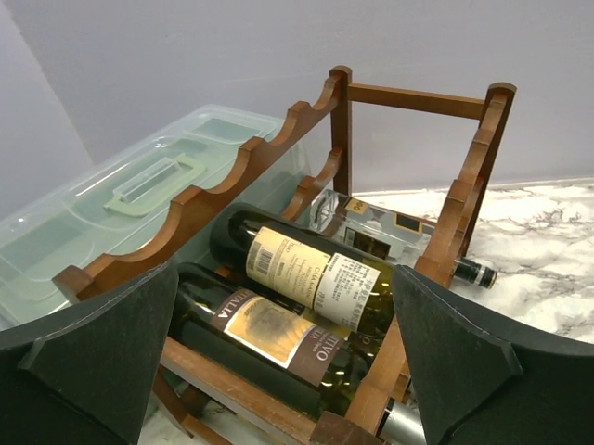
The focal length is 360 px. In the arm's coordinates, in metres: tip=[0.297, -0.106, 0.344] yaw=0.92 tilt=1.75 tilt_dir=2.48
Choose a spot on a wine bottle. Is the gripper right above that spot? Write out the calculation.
Wine bottle: at (303, 365)
Where the gripper would land: (303, 417)
Offset right in the picture ≈ 0.000 m
Offset up in the picture ≈ 0.036 m
Picture right, in the arm's axes = (cos(yaw), sin(yaw)) = (cos(0.92), sin(0.92)) = (0.606, 0.796)
Picture up, in the arm's axes = (-sin(yaw), cos(yaw)) = (-0.796, 0.606)
Move = offset right · picture right + offset up · picture up = 0.000 · (0.606, 0.796) + 0.036 · (-0.796, 0.606) = (-0.029, 0.022) m
New position = tip + move = (0.297, -0.106) + (-0.029, 0.022) = (0.268, -0.084) m
Distance to move = √((-0.029)² + 0.022²) = 0.036 m
Lined up (within 0.02 m)? 0.036 ≥ 0.02, so no
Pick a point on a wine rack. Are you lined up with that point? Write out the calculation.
Wine rack: at (192, 209)
Where the gripper would land: (303, 417)
Offset right in the picture ≈ -0.095 m
Offset up in the picture ≈ 0.159 m
Picture right, in the arm's axes = (cos(yaw), sin(yaw)) = (cos(0.92), sin(0.92)) = (0.606, 0.796)
Picture up, in the arm's axes = (-sin(yaw), cos(yaw)) = (-0.796, 0.606)
Move = offset right · picture right + offset up · picture up = -0.095 · (0.606, 0.796) + 0.159 · (-0.796, 0.606) = (-0.184, 0.021) m
New position = tip + move = (0.297, -0.106) + (-0.184, 0.021) = (0.113, -0.085) m
Distance to move = √((-0.184)² + 0.021²) = 0.185 m
Lined up (within 0.02 m)? 0.185 ≥ 0.02, so no
